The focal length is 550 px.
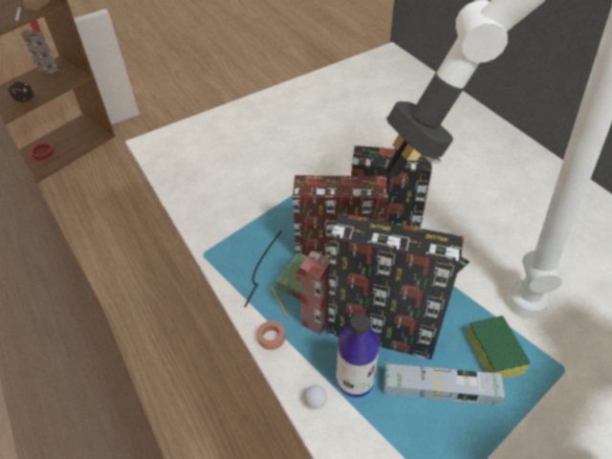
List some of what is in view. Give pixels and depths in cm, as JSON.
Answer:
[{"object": "box", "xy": [392, 280], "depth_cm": 87.5}, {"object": "sponge", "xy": [497, 347], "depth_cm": 98.4}]

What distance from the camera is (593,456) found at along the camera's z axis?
0.898m

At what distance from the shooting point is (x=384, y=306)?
932 millimetres

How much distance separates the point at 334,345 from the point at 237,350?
75.6cm

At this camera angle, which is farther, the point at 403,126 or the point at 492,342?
the point at 492,342

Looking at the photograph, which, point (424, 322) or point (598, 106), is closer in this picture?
point (598, 106)

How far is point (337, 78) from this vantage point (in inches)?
64.08

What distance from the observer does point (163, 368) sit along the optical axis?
1.686 meters

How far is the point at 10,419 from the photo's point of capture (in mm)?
332

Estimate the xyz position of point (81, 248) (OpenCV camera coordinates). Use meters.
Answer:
(-0.842, 0.070, 2.022)

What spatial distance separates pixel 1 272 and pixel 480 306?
866mm

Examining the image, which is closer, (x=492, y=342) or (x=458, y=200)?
(x=492, y=342)

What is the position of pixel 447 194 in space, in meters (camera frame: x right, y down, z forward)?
(0.327, -0.081, 1.296)

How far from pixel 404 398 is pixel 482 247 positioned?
396mm

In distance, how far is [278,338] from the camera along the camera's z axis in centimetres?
102.6

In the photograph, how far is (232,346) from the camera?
1.733m

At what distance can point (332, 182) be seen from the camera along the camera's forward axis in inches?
41.67

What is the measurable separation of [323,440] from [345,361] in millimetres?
147
